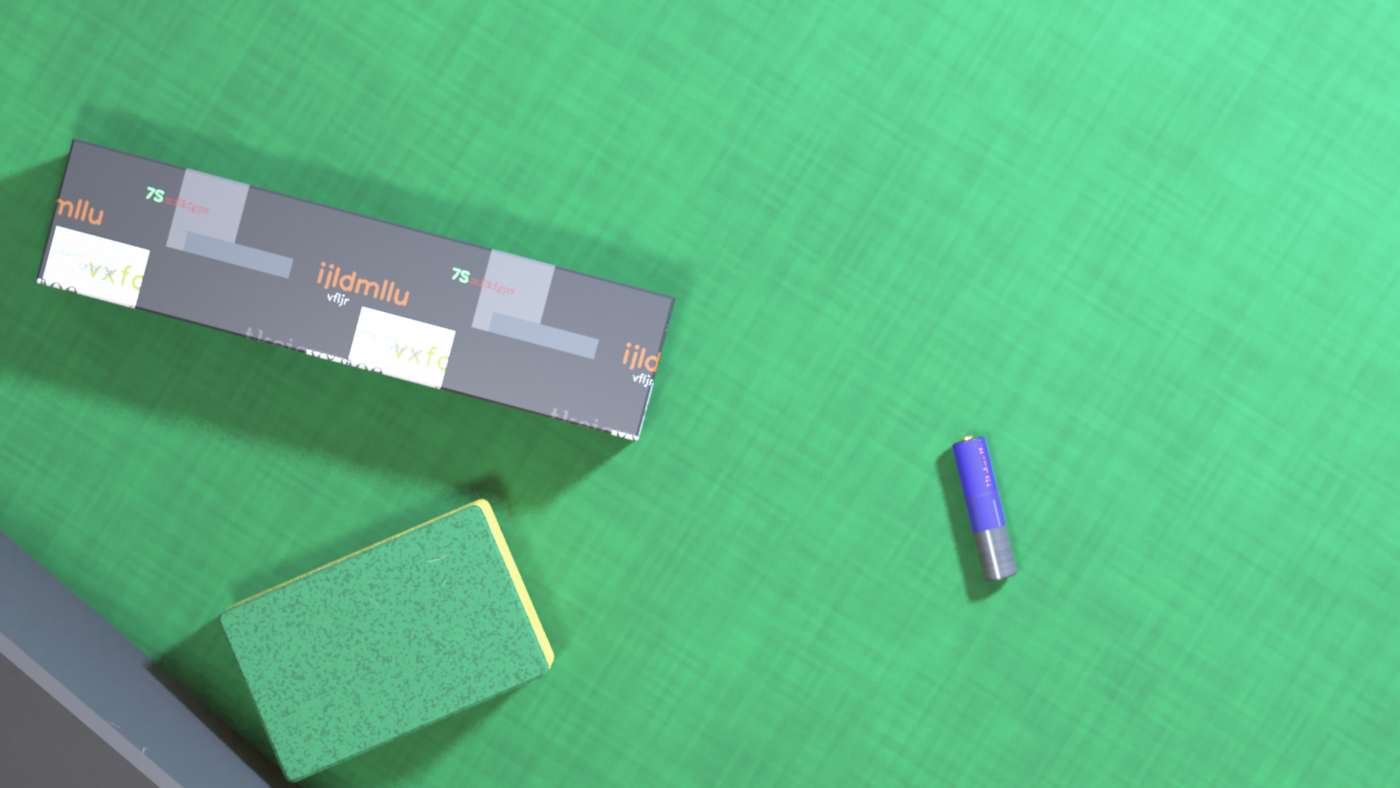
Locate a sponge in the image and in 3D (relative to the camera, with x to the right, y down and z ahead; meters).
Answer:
(386, 640), at (-0.094, 0.074, 0.999)

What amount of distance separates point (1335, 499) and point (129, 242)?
0.381 meters

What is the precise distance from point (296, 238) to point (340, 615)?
11.4cm

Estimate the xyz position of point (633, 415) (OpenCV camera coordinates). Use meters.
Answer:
(-0.020, 0.006, 1.003)

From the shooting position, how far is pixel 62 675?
929mm

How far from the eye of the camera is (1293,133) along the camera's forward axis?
1037 mm

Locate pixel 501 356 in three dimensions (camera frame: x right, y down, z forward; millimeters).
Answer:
(-60, -11, 1003)

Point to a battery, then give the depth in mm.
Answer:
[984, 508], 1028 mm

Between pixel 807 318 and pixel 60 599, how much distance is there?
0.806 feet

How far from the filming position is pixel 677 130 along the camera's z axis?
103.6 cm

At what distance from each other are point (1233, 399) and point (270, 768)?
321mm

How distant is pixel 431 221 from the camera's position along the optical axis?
40.81 inches

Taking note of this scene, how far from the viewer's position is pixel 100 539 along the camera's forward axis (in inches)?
40.87

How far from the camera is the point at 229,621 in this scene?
999 mm

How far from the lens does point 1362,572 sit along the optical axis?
1039mm

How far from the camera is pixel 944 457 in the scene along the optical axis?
1038 millimetres
